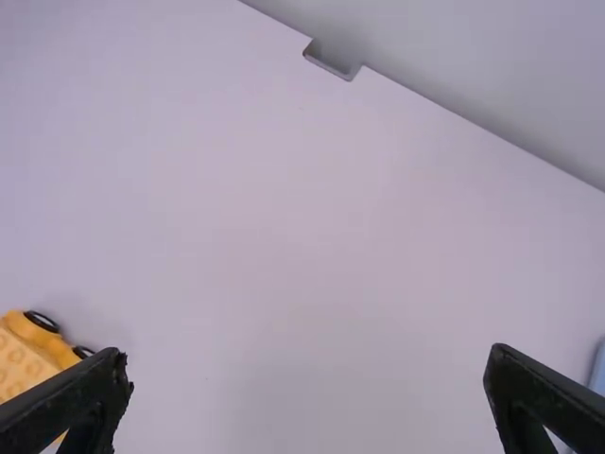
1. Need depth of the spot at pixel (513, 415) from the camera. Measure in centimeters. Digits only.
8.3
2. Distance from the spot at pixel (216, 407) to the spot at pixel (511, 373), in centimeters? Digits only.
25.9
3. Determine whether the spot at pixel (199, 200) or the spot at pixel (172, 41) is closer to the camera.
spot at pixel (199, 200)
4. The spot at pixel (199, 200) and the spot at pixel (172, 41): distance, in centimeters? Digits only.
19.8
